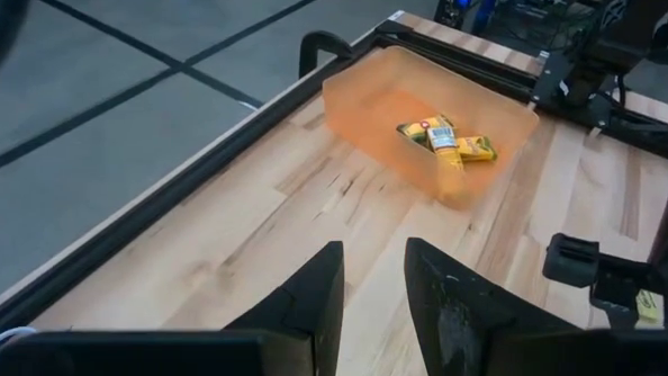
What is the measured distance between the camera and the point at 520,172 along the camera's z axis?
510 mm

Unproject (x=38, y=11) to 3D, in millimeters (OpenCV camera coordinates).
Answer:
(-2039, -1216, 2561)

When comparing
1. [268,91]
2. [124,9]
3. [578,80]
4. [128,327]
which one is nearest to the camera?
[128,327]

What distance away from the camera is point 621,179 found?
20.32 inches

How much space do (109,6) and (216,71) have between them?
1210 mm

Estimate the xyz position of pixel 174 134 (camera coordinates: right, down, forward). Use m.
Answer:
(-0.793, -0.266, 1.837)

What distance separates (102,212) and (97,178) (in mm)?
207

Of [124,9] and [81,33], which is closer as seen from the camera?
[81,33]

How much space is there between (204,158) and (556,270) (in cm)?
39.9

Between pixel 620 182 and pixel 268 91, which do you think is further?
pixel 268 91

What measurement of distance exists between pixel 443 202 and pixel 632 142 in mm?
371

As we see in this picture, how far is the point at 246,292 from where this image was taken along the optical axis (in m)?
0.36

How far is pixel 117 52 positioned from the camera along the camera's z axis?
2298 millimetres

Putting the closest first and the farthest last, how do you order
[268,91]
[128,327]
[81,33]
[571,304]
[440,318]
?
[440,318]
[128,327]
[571,304]
[268,91]
[81,33]

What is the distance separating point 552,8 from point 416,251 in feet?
10.43

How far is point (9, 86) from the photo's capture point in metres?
2.00

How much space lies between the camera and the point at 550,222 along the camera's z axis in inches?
17.84

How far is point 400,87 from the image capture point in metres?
0.62

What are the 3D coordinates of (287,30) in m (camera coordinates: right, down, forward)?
(-0.338, -1.138, 2.653)

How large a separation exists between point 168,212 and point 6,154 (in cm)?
180.7

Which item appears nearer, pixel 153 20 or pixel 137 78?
pixel 137 78

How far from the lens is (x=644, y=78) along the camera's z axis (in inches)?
97.07

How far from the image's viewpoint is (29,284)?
34.2cm
